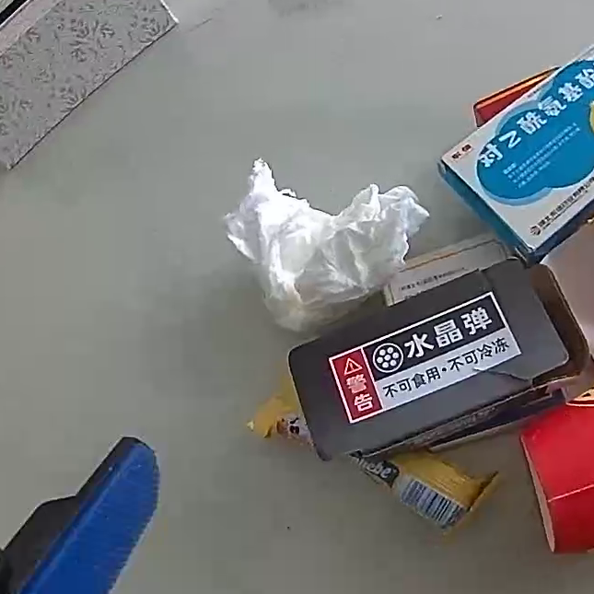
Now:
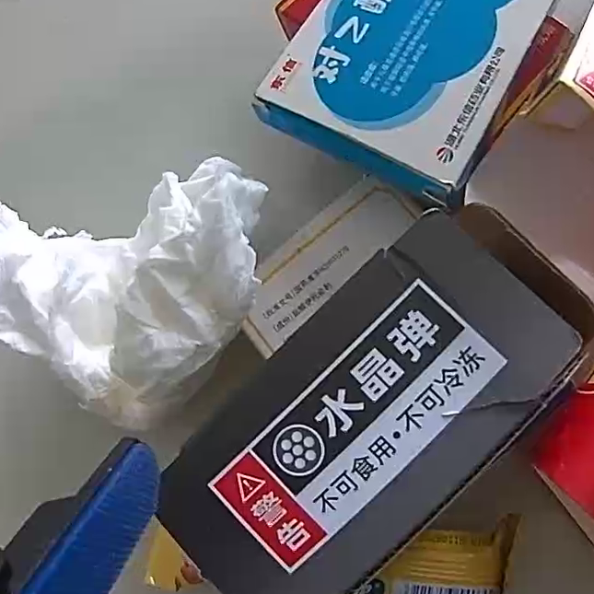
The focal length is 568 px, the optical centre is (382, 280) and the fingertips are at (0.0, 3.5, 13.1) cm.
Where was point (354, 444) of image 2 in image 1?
[419, 366]
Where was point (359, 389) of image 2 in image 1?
[434, 337]
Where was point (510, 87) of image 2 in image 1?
[591, 203]
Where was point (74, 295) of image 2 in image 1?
[289, 233]
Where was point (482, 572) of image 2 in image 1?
[460, 492]
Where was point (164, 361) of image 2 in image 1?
[331, 287]
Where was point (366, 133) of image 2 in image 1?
[497, 203]
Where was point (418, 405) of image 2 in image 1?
[462, 358]
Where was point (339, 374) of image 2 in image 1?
[427, 326]
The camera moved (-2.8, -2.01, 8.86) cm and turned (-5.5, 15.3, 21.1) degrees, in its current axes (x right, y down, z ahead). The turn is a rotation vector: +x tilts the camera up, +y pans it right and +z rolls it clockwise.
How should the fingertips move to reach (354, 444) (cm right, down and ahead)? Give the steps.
Same point in image 1: (419, 366)
Lens distortion: small
Corrected for the turn = (419, 366) rotated by (5.5, -15.3, -21.1) degrees = (288, 321)
Parallax in y = 321 - 444 = -123 px
Pixels from centre = 321 - 280 = 41 px
Depth = (focal length * move down - pixels from centre * move ahead) / parallax = (568 * (-2.01) - 41 * 8.86) / (-123) = (-1141.68 - 363.26) / (-123) = -1504.94 / (-123) = 12.2 cm
Right of the camera = (x - centre x) * depth / focal length = (354 - 382) * 12.2 / 568 = -0.6 cm
Down from the camera = (y - centre y) * depth / focal length = (444 - 280) * 12.2 / 568 = 3.5 cm
Offset = (right, down, depth) - fingertips = (-0.6, 3.5, 12.2) - (0.0, 3.5, 13.1) = (-0.6, 0.0, -0.9) cm
Between the fingers? yes
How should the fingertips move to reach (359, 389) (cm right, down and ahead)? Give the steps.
Same point in image 1: (434, 337)
Lens distortion: small
Corrected for the turn = (434, 337) rotated by (5.5, -15.3, -21.1) degrees = (292, 289)
Parallax in y = 289 - 389 = -100 px
Pixels from centre = 289 - 280 = 9 px
Depth = (focal length * move down - pixels from centre * move ahead) / parallax = (568 * (-2.01) - 9 * 8.86) / (-100) = (-1141.68 - 79.74) / (-100) = -1221.42 / (-100) = 12.2 cm
Right of the camera = (x - centre x) * depth / focal length = (359 - 382) * 12.2 / 568 = -0.5 cm
Down from the camera = (y - centre y) * depth / focal length = (389 - 280) * 12.2 / 568 = 2.3 cm
Offset = (right, down, depth) - fingertips = (-0.5, 2.3, 12.2) - (0.0, 3.5, 13.1) = (-0.5, -1.2, -0.9) cm
Between the fingers? maybe
